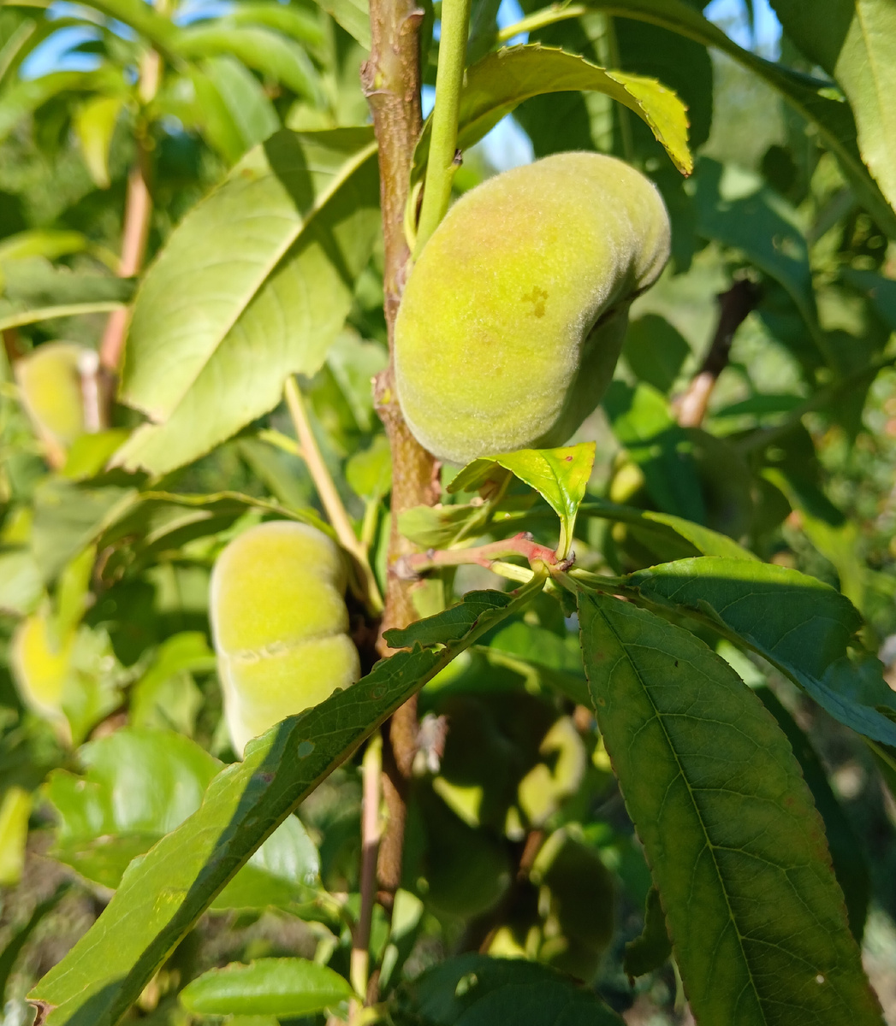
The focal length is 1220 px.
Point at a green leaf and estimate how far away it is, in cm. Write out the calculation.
Position in the image: (250, 291)
Opposite edges: (136, 463), (354, 128)
Size in the image = √((354 - 136)² + (463 - 128)²) = 400 px
True size ≈ 7.3 cm
Depth = focal length × true size / size in the image = 1220 × 7.3 / 400 = 22.3 cm
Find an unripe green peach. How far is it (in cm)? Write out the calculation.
Position in the image: (525, 303)
Opposite edges: (430, 448), (620, 162)
Size in the image = √((620 - 430)² + (448 - 162)²) = 343 px
True size ≈ 4.9 cm
Depth = focal length × true size / size in the image = 1220 × 4.9 / 343 = 17.4 cm
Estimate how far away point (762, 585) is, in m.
0.173
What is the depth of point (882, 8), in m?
0.180
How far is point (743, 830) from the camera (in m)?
0.152
